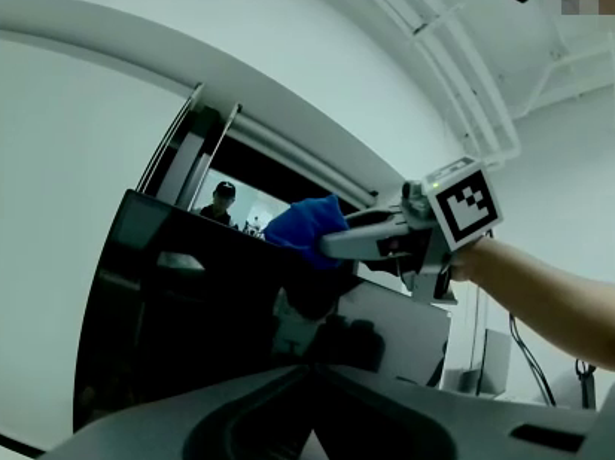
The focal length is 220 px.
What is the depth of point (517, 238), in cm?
149.8
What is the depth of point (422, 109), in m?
1.207
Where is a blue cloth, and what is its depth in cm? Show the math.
Pixel: (300, 228)
Edge pixels: (299, 251), (331, 195)
Size in pixels = √((331 - 299)² + (251 - 195)²) = 64 px
Physical size ≈ 7.4 cm
Depth = focal length · physical size / size in pixels = 220 · 7.4 / 64 = 25.4 cm
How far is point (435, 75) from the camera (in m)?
1.147
